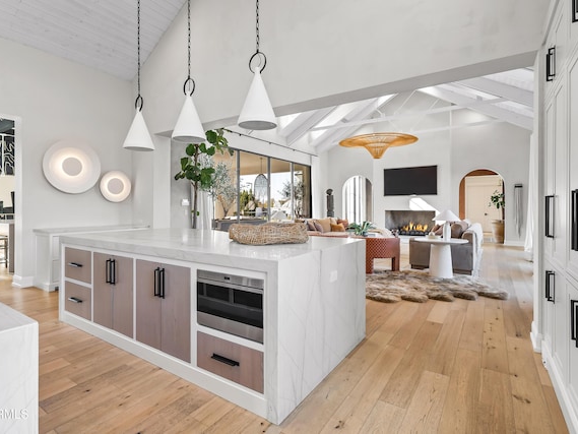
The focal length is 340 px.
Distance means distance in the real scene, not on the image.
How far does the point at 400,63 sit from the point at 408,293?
2.59 m

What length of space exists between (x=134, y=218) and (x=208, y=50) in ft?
9.20

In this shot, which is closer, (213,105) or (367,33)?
(367,33)

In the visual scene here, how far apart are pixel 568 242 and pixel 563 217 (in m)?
0.19

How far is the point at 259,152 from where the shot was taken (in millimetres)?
8405

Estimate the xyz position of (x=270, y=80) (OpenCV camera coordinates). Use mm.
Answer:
(-209, -1534, 3790)

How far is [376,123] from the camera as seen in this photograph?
10.9 meters

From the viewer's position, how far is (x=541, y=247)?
2.54 meters

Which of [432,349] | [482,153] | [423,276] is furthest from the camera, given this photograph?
[482,153]

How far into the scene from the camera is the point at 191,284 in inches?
80.2

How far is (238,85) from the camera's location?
13.2 ft

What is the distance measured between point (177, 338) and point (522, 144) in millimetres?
9965

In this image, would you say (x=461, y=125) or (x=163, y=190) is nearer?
(x=163, y=190)

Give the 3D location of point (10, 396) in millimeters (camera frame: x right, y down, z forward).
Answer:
(-614, 397, 727)

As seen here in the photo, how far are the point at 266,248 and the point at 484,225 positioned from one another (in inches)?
525

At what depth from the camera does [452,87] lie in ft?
26.4

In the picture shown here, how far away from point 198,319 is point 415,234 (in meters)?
9.22

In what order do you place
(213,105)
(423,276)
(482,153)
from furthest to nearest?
1. (482,153)
2. (423,276)
3. (213,105)

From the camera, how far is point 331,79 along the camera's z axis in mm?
3379

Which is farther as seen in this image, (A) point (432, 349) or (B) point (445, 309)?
(B) point (445, 309)

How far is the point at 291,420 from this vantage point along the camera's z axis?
172cm

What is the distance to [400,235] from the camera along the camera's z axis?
10.4m

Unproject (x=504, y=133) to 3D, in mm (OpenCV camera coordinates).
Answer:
(5740, -2225, 9147)
